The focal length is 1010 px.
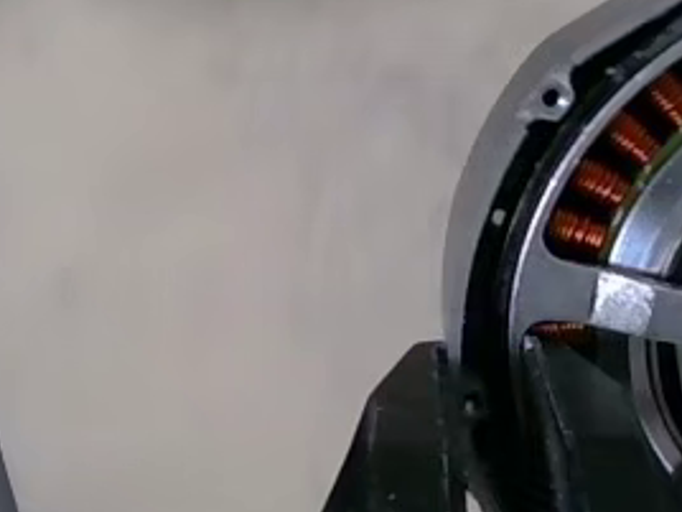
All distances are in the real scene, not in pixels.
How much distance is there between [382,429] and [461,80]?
11.8 cm

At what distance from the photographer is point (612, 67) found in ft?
0.297

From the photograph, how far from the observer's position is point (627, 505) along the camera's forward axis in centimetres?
7.3

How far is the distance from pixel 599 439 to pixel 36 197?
0.600ft

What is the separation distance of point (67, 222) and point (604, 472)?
0.575 ft

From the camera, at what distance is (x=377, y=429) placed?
0.079 m

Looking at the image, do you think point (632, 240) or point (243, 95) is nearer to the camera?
point (632, 240)

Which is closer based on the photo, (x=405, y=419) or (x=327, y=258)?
(x=405, y=419)

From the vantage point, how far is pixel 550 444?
0.259ft

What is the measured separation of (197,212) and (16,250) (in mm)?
52

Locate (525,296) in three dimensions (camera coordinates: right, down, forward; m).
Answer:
(0.017, 0.004, 0.091)

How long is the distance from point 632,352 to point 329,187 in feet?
0.356

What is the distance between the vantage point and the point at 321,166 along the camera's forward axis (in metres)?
0.198

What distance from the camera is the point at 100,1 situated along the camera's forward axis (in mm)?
231

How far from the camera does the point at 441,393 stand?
82 mm

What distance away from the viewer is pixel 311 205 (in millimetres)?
199

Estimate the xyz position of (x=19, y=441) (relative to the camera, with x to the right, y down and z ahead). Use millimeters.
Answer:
(-72, 42, 230)

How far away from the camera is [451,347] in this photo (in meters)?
0.092

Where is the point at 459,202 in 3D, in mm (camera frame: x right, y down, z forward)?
(11, -5, 96)

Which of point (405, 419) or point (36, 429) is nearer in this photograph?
point (405, 419)
